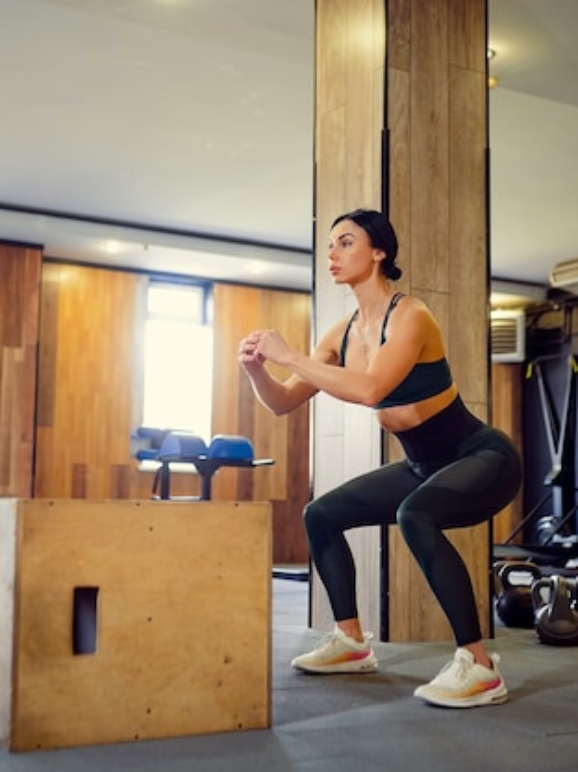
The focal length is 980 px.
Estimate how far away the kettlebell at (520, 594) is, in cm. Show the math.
Opposite edges: (519, 560), (519, 628)
Physical size ~ 29.1 cm
Size in the image = 628 - 560 = 68 px
Depth = focal length * physical size / size in the image = 980 * 29.1 / 68 = 419.4 cm
